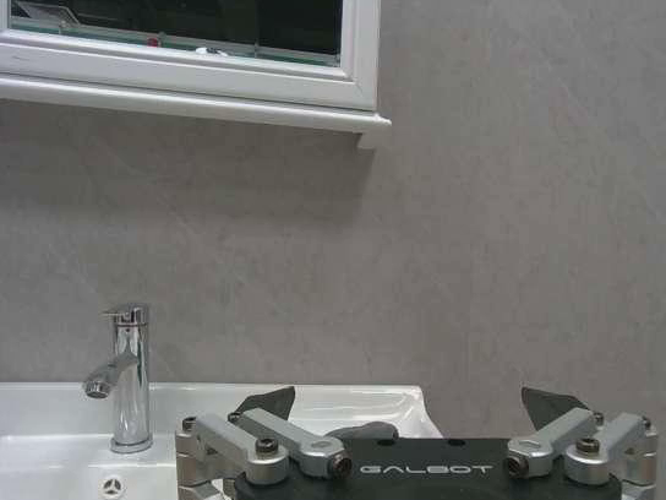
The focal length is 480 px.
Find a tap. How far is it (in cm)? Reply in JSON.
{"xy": [113, 378], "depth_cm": 53.1}
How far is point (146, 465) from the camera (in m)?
0.586
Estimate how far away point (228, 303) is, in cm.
70.5
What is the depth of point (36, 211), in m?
0.655
